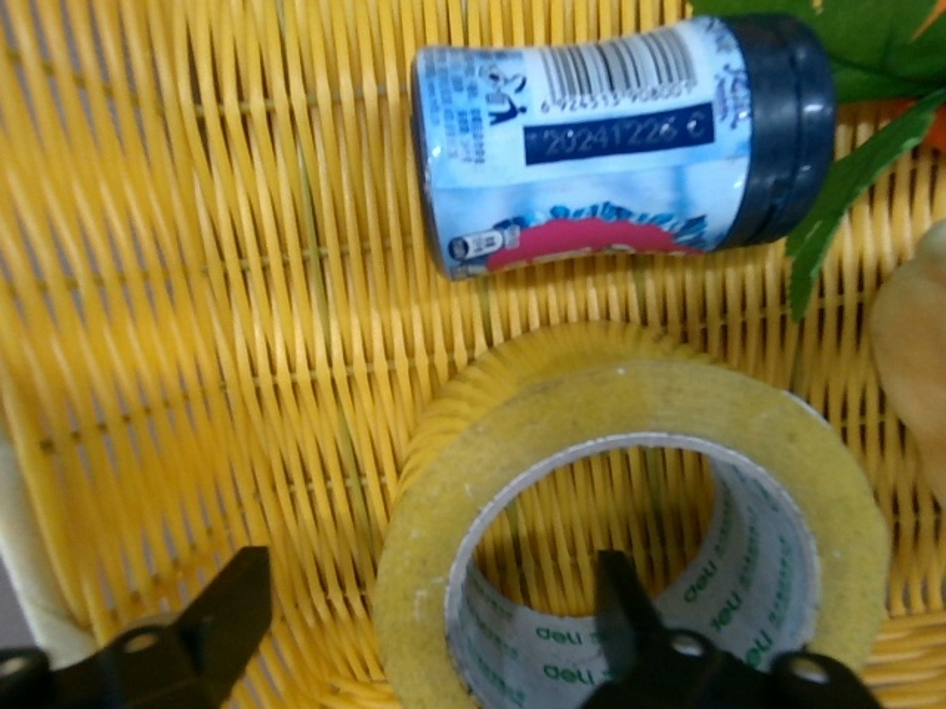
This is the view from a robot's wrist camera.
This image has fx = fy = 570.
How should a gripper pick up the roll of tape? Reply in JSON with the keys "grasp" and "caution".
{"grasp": "Put one finger inside the hole and one outside, then close on the ring wall", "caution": "Avoid snagging the woven basket or sticking to the tape"}
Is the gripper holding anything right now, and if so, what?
The gripper's jaws are open and it doesn't appear to be holding anything.
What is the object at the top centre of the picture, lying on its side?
A small bottle with a dark cap
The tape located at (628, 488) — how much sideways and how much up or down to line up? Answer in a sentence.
In the plane perpendicular to the gripper's axis, the tool must move to align with the tape located at (628, 488) by 5.7 centimeters right and 1.9 centimeters up.
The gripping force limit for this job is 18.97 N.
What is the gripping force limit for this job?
18.97 N
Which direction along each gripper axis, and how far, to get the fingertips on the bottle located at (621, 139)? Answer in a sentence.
To touch the bottle located at (621, 139), the robot must shift its gripper 3.6 centimeters right, 10.5 centimeters up and 5.0 centimeters back.
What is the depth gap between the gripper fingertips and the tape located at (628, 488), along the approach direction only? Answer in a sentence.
The approach depth from the fingertips to the tape located at (628, 488) is about 1.1 centimeters.
